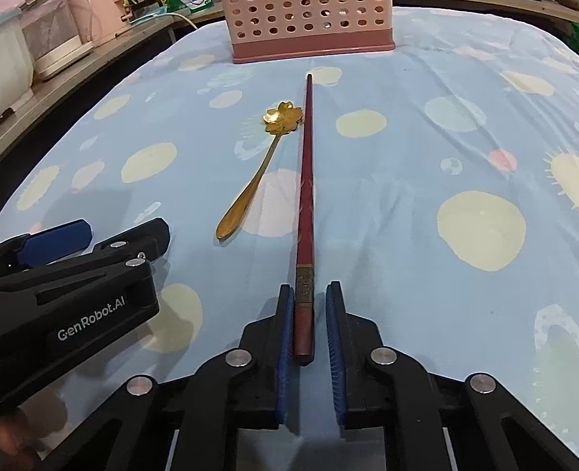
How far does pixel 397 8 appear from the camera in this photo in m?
0.434

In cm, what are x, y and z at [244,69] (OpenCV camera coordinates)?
(-5.0, -17.3, 30.5)

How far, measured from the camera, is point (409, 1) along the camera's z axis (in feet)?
1.678

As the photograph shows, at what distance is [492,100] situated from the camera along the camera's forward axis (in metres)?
0.196

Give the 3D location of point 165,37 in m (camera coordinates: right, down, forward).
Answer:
(-0.311, -0.473, 0.637)

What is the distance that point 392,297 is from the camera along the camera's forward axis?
0.122m

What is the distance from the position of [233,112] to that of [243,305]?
6.70 inches

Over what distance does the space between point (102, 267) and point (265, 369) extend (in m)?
0.070

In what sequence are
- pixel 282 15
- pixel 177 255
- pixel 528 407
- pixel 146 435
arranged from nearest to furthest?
1. pixel 146 435
2. pixel 528 407
3. pixel 177 255
4. pixel 282 15

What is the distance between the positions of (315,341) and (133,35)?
2.205 feet

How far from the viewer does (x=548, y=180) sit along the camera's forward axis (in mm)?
139

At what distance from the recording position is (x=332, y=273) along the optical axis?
0.439ft

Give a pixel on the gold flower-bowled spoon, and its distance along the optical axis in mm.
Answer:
(257, 173), 187 mm

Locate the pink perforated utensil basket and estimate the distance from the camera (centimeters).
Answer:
(304, 7), 26.7 centimeters

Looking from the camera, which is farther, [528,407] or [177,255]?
[177,255]

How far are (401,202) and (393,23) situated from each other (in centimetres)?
35.6

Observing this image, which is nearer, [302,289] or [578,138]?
[302,289]

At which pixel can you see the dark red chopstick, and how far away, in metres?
[307, 189], 0.163 metres

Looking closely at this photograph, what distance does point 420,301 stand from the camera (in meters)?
0.118

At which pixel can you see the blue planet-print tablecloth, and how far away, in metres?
[492,126], 0.176 metres

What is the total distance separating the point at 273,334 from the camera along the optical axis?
0.092 m
